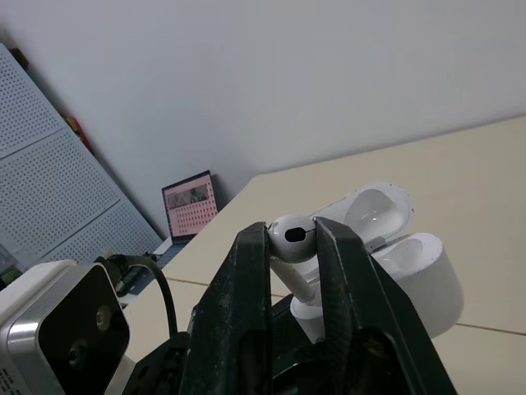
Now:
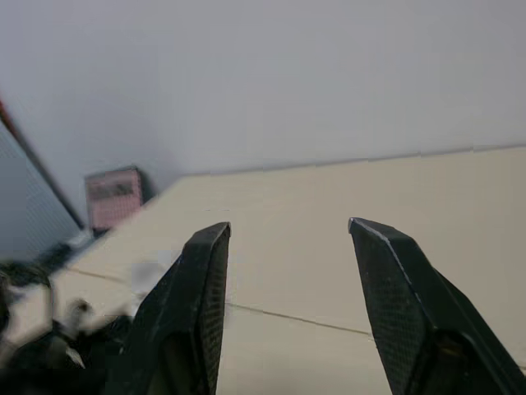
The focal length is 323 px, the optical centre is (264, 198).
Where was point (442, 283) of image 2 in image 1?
on the gripper
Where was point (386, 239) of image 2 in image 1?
on the gripper
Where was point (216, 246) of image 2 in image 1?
on the gripper
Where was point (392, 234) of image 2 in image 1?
on the gripper
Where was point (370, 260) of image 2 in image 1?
on the gripper
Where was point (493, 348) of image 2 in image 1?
on the gripper
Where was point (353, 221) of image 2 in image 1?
on the gripper
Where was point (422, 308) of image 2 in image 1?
on the gripper
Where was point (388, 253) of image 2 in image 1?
on the gripper
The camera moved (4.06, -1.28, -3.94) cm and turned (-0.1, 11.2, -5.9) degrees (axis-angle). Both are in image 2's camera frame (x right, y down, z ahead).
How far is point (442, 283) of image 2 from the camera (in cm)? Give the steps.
Match in image 1: it moves with the camera, so can't triangulate
Depth by eye ≈ 6.4 cm
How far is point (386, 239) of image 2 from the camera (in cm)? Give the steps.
Match in image 1: it moves with the camera, so can't triangulate
Depth by eye ≈ 7.5 cm
